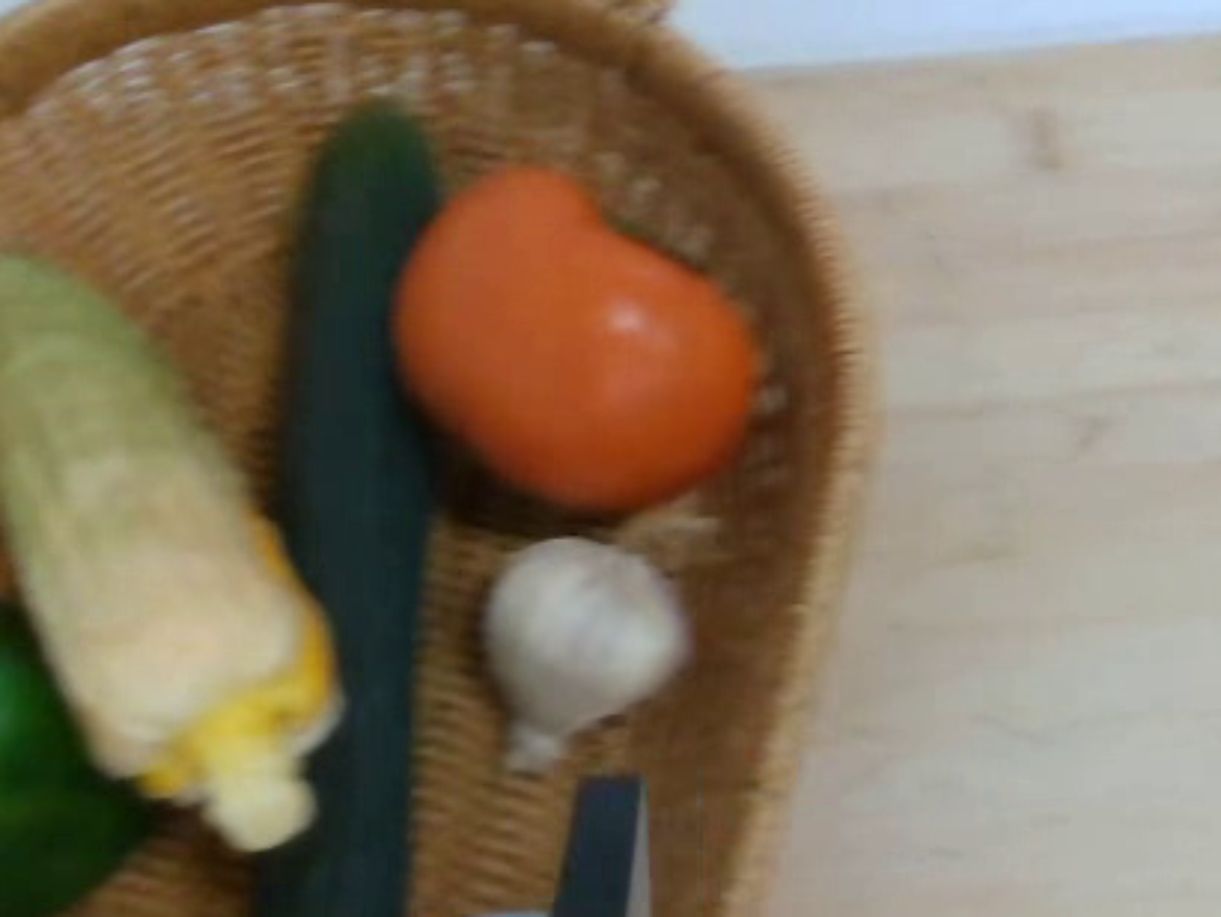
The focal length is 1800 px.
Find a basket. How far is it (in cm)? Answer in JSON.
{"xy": [132, 126], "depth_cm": 49.8}
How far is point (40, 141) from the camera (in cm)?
48.6
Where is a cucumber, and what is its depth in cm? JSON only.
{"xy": [358, 445], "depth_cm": 44.4}
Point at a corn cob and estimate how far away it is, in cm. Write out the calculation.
Position in the image: (180, 623)
Edges: (24, 601), (248, 496)
Span in the image = sqrt((248 - 24)**2 + (601 - 496)**2) = 247 px
True span ~ 5.2 cm
Distance = focal length * true span / span in the image = 1800 * 5.2 / 247 = 37.9 cm
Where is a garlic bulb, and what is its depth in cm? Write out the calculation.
Position in the image: (588, 629)
Edges: (499, 682), (658, 573)
Span in the image = sqrt((658 - 499)**2 + (682 - 573)**2) = 193 px
True span ~ 4.7 cm
Distance = focal length * true span / span in the image = 1800 * 4.7 / 193 = 43.8 cm
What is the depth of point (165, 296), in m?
0.51
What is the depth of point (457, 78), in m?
0.51
